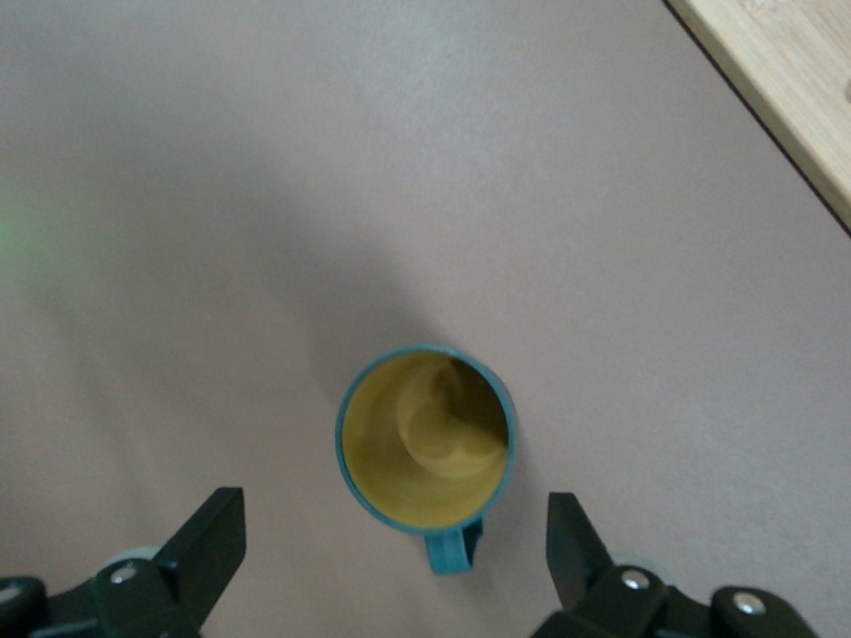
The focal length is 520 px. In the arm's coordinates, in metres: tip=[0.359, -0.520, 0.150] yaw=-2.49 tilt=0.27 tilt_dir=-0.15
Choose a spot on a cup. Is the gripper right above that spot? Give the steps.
Cup: pixel (427, 418)
Going straight down, the gripper lands at: (462, 452)
Error right in the picture ≈ -0.022 m
Error up in the picture ≈ 0.021 m
Picture right, in the arm's axes = (cos(yaw), sin(yaw)) = (cos(-2.49), sin(-2.49)) = (-0.795, -0.606)
Picture up, in the arm's axes = (-sin(yaw), cos(yaw)) = (0.606, -0.795)
Move = error right * picture right + error up * picture up = -0.022 * (-0.795, -0.606) + 0.021 * (0.606, -0.795) = (0.030, -0.003) m
New position = tip + move = (0.359, -0.520) + (0.030, -0.003) = (0.389, -0.523) m
Distance to move = sqrt(0.030^2 + (-0.003)^2) = 0.030 m
Lined up (within 0.02 m)? 0.030 >= 0.02, so no
